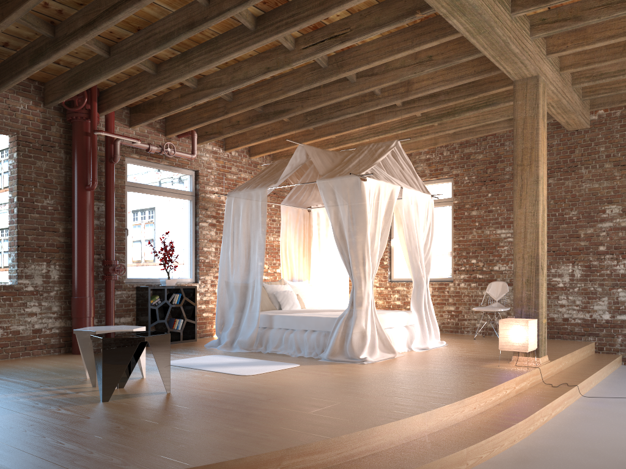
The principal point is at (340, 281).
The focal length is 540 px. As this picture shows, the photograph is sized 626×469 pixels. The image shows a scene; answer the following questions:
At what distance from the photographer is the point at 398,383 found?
4.78 m

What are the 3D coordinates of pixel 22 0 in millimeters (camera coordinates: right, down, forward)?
(-2646, -2333, 4476)

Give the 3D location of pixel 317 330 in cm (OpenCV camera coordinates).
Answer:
(-27, 60, 649)

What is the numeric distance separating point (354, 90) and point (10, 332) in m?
5.07

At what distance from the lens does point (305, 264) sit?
348 inches

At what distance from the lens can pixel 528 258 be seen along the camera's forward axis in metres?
5.87

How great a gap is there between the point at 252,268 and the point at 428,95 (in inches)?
134

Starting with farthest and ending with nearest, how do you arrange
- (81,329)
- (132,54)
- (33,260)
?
(33,260)
(132,54)
(81,329)

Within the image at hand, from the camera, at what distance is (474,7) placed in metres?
4.36

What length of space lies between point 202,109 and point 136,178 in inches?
54.8

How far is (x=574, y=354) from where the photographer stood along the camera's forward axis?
686 centimetres

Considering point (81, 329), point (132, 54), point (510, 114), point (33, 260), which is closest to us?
point (81, 329)

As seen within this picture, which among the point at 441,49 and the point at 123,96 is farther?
the point at 123,96

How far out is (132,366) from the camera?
4.62 m

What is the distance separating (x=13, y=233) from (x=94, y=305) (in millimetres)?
1249

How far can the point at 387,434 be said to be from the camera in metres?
3.43

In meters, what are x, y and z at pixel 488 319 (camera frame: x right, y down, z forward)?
(2.43, 0.62, 8.84)

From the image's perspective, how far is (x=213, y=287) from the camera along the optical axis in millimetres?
8854

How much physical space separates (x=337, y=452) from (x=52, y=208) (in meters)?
5.44

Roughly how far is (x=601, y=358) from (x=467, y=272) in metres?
2.53

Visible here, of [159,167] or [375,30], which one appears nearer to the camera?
[375,30]

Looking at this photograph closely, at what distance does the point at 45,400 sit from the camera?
4.15 metres

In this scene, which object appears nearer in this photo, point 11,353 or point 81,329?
point 81,329
